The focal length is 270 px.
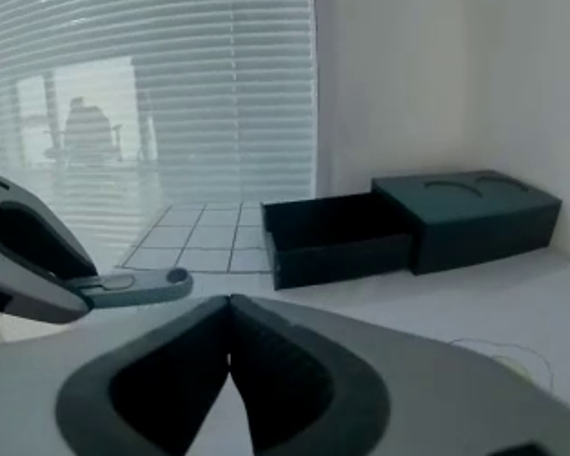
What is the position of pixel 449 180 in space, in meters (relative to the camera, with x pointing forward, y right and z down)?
(0.386, 0.244, -0.060)

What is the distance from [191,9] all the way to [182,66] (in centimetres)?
10.9

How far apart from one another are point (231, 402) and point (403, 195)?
0.295m

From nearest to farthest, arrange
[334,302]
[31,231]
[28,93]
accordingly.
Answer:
[31,231], [334,302], [28,93]

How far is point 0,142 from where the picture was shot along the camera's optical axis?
1.367ft

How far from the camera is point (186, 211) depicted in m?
0.465

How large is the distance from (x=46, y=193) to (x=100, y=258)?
0.206 metres

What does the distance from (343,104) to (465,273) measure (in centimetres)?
32.2

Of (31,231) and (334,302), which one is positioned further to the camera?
(334,302)

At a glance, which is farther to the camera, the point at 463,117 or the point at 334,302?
the point at 463,117

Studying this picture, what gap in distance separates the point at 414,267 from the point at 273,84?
37.5 centimetres

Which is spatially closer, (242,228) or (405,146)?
(242,228)

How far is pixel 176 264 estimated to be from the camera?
330 millimetres

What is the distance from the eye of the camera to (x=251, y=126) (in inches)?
19.13

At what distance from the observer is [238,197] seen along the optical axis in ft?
1.795

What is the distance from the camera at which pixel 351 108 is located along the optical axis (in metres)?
0.456

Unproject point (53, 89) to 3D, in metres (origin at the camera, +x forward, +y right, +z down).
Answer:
(0.391, -0.475, -0.268)

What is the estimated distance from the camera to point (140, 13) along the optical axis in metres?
0.358

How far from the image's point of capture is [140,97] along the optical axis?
0.431 metres

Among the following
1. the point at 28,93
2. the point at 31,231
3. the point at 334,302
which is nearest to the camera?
the point at 31,231

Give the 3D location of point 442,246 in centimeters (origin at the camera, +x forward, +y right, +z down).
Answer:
(29.7, 17.2, 2.5)

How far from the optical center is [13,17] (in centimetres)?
29.4

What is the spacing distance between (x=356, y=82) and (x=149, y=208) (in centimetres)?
47.9
